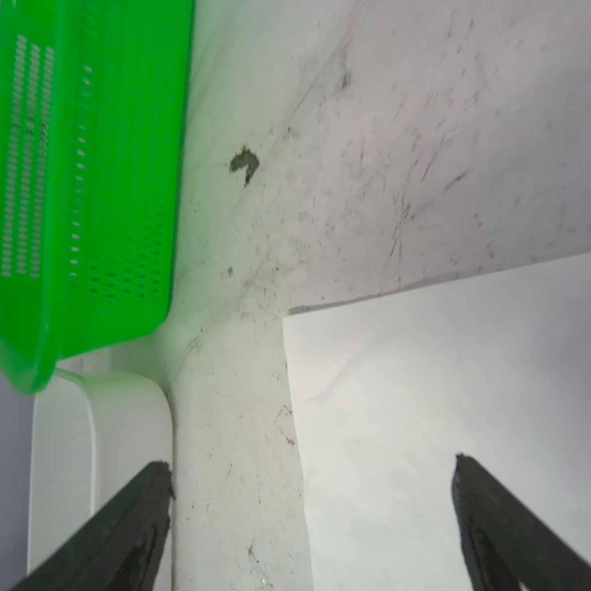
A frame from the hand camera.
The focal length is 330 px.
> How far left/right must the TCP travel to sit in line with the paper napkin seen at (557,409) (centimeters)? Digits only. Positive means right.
9.2
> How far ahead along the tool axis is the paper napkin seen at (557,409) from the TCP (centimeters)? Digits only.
2.6
